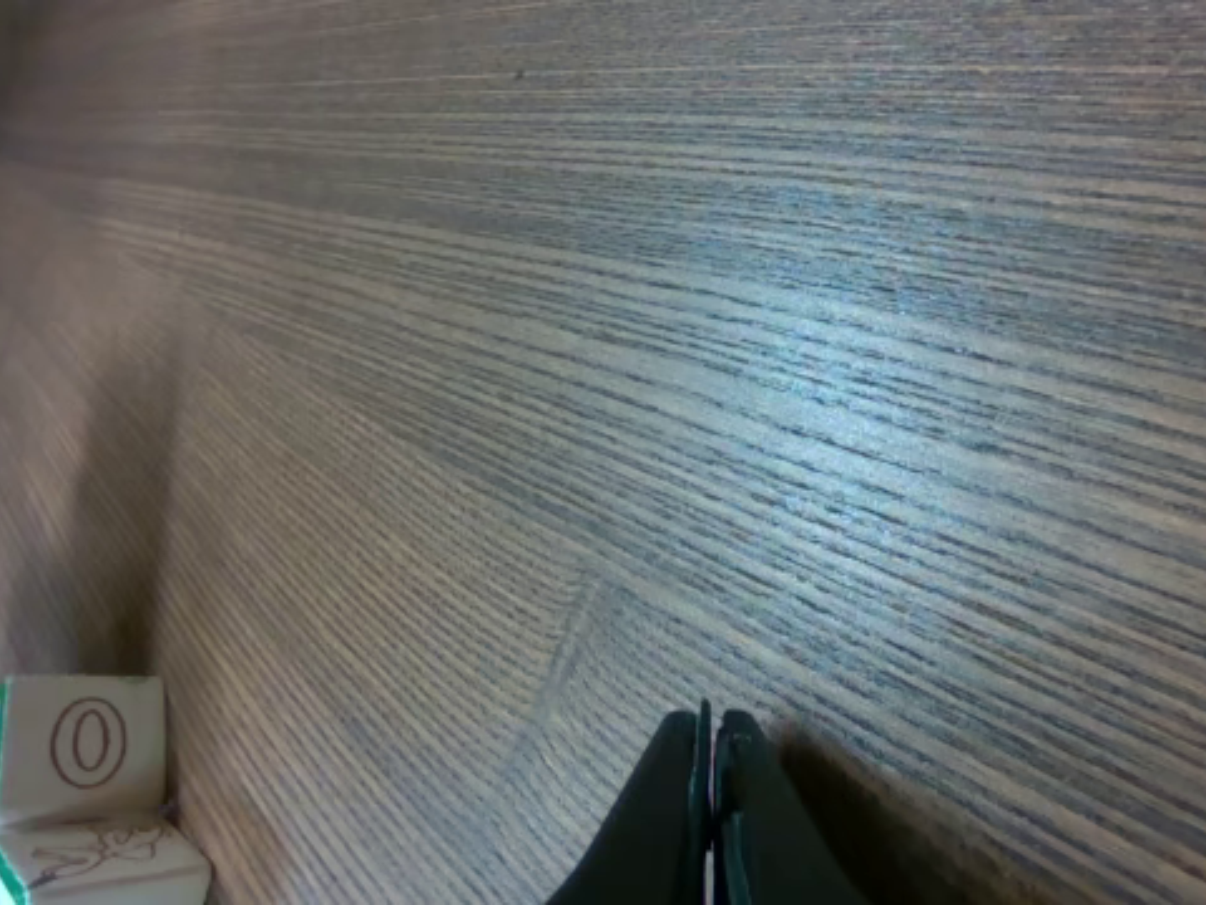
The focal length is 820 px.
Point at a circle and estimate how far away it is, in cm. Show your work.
Pixel: (86, 732)
Opposite edges: (89, 697), (89, 788)
Apparent size = 788 - 697 = 91 px
True size ≈ 1.9 cm
Depth = focal length * true size / apparent size = 820 * 1.9 / 91 = 17.1 cm
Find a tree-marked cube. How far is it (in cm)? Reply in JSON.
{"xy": [114, 858], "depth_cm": 15.6}
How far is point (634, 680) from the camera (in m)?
0.111
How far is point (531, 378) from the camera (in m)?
0.137
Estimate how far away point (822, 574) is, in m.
0.098
